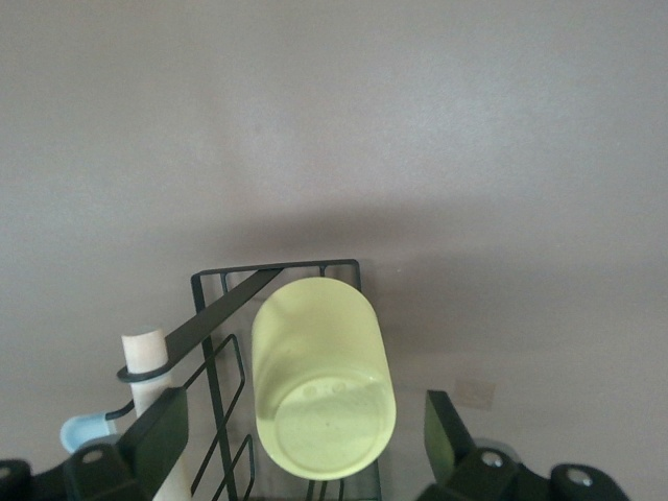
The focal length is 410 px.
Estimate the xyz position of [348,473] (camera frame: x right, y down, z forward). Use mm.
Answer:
(5, 91, 165)

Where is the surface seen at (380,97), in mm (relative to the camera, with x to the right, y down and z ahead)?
(31, -108, 282)

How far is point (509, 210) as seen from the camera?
0.28 m

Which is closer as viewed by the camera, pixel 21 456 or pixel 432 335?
pixel 432 335

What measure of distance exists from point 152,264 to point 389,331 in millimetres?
198

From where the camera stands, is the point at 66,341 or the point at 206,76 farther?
the point at 66,341

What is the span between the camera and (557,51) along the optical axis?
0.858ft

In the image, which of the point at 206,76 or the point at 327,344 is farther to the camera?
the point at 206,76

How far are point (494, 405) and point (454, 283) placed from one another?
10.2 centimetres

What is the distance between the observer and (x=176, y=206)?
0.32 metres

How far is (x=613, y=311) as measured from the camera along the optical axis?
28.6 centimetres

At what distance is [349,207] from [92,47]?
0.23m

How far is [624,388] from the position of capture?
0.29 m

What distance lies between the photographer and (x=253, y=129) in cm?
29.7

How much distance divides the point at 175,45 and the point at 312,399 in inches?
10.70

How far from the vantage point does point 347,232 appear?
302 millimetres

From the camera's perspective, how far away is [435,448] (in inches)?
5.13

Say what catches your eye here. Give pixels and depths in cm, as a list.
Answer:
- yellow cup [321,378]: 15.7 cm
